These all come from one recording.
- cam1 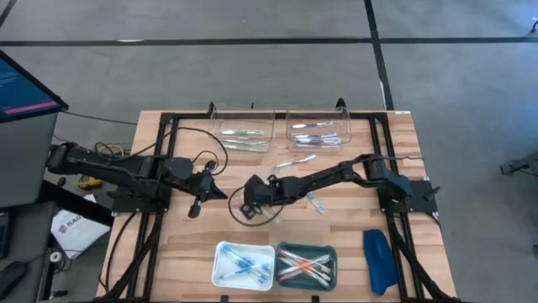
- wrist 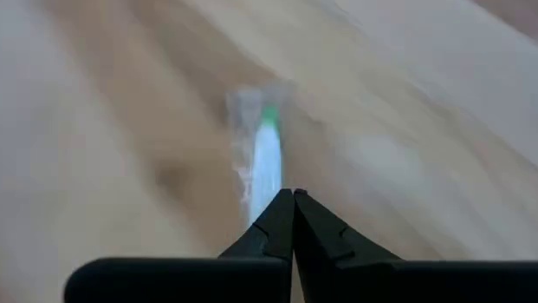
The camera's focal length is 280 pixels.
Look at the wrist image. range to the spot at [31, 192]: 145 mm.
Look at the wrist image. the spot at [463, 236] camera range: 107 mm.
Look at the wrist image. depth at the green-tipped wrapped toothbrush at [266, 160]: 121 mm.
